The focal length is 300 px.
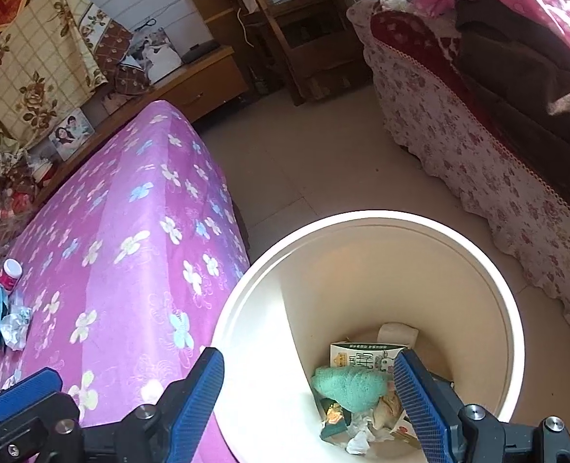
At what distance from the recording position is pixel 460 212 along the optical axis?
0.646 m

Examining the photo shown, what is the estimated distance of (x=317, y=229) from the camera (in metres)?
0.292

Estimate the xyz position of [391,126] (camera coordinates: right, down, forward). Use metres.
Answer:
(0.311, -0.325, 0.826)

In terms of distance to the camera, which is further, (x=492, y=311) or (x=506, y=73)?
(x=506, y=73)

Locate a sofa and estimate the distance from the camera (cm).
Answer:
(495, 181), 43.5 cm

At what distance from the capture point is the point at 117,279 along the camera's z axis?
0.794ft

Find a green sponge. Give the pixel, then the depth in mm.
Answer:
[349, 388], 330 mm

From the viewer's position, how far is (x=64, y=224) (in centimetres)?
44.4

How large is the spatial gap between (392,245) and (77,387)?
321mm

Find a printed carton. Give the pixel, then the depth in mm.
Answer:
(364, 357), 378 mm

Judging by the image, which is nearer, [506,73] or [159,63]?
[506,73]

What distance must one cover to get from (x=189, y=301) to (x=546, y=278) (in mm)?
606

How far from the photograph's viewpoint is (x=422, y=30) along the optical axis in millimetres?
396

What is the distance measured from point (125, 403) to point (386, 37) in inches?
25.32

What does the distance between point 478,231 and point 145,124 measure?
78.3 cm

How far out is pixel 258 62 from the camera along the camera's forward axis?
4.945ft

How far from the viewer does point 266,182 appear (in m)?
1.022

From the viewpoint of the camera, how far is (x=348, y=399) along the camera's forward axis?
326 millimetres

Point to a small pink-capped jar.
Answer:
[9,274]

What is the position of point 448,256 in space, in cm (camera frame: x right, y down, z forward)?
(14.7, 1.9, 24.0)

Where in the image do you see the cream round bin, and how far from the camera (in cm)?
(512, 318), 16.5 cm
